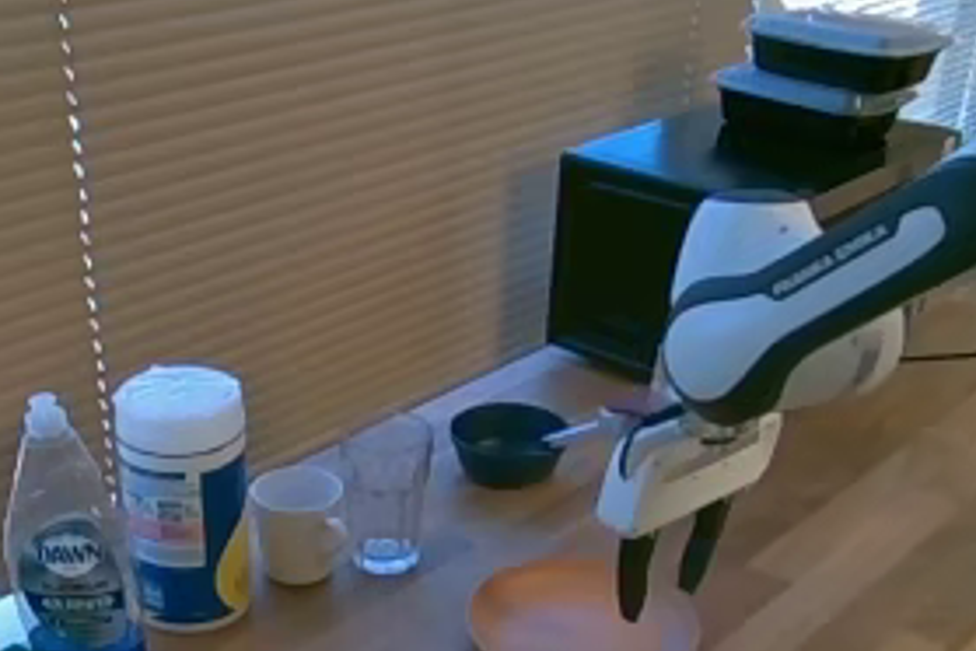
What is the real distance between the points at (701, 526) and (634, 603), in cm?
9.9
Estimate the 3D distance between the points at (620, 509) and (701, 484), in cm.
9.3
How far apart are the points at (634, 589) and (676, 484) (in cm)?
9.9
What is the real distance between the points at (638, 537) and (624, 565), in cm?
3.7
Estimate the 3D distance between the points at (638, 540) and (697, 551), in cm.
11.0
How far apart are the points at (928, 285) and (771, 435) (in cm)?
34.6
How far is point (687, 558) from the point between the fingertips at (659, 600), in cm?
4.7
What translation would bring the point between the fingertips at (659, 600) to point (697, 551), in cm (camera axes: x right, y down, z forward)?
3.4, -4.1, 0.5
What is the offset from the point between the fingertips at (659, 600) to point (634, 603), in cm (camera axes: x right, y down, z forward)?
-3.1, 0.1, -4.4
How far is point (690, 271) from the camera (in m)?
1.029
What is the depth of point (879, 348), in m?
0.956
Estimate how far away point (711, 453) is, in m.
1.110
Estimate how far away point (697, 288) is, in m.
0.933
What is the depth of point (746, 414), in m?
0.927
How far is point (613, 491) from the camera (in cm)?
106.6
